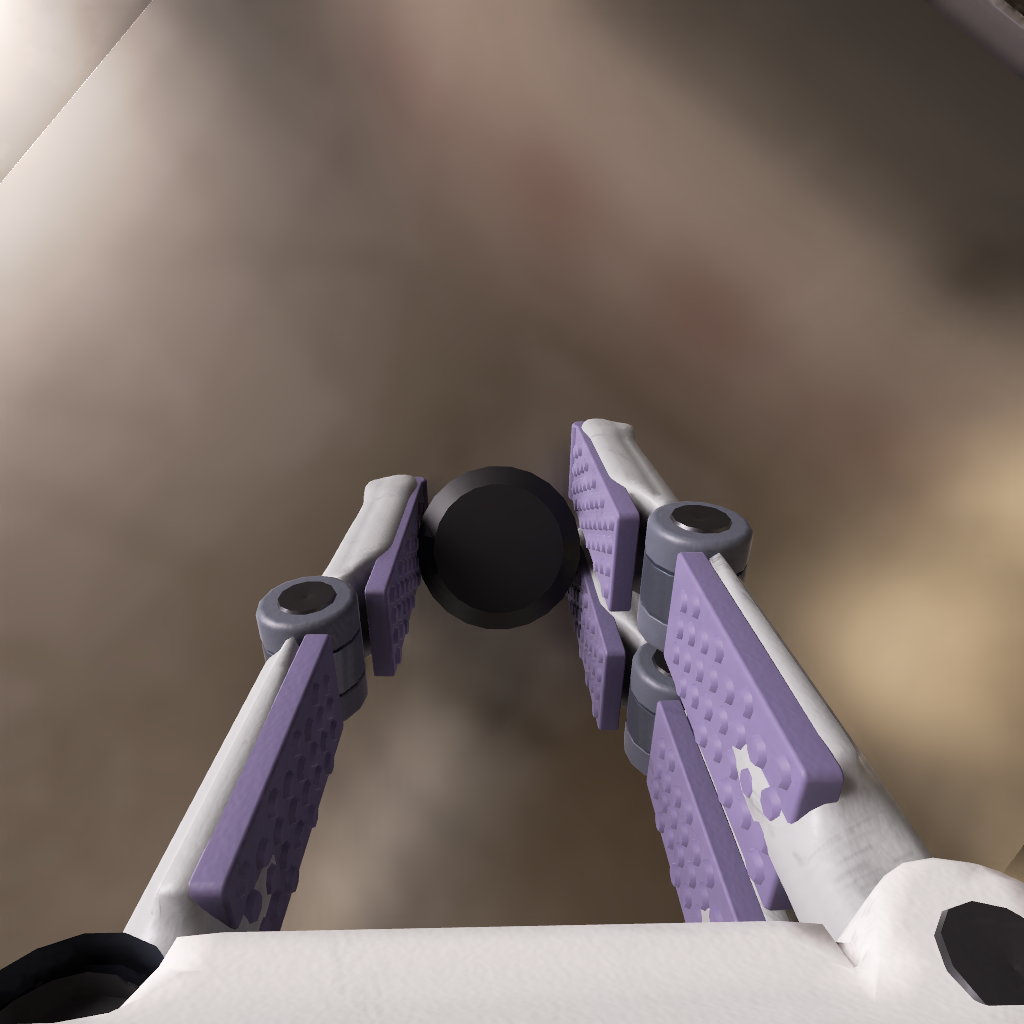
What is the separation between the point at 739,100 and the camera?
160 millimetres

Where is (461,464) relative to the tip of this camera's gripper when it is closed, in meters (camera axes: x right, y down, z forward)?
(-0.010, -0.020, 0.027)

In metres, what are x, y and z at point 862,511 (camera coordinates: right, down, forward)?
(0.090, 0.000, 0.160)

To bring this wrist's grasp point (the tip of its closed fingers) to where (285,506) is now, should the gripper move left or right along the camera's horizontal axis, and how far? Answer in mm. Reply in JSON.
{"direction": "left", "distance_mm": 54}

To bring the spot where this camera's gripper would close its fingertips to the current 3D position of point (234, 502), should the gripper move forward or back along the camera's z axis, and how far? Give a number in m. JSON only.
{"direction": "forward", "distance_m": 0.026}

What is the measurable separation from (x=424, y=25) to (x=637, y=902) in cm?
22.8

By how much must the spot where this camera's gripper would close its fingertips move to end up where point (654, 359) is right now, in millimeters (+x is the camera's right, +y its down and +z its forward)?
(39, -46, 29)

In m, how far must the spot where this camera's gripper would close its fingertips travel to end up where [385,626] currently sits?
0.035

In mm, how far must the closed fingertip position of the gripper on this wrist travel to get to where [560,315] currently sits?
66

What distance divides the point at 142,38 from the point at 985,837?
29.4 cm

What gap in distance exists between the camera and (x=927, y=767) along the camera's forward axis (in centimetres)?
15.9

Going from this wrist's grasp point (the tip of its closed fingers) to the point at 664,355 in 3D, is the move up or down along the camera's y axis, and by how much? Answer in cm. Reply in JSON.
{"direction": "up", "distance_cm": 4.8}

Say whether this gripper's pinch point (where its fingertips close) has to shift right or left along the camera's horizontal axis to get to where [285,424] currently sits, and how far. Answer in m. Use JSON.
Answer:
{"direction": "left", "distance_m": 0.054}

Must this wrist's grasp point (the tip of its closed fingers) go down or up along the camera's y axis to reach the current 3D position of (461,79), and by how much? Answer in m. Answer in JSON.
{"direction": "up", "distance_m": 0.118}

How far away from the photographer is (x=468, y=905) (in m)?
0.156

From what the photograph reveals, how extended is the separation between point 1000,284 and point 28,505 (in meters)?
0.253

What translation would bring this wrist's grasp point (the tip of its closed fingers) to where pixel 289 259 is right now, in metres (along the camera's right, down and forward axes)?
(-0.053, -0.071, 0.027)

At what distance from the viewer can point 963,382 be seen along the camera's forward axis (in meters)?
0.161

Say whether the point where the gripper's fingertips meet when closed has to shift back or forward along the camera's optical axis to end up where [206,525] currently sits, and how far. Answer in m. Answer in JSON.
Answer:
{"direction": "forward", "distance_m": 0.026}

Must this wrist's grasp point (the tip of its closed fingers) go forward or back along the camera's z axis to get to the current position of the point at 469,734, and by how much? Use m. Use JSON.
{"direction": "forward", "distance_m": 0.027}
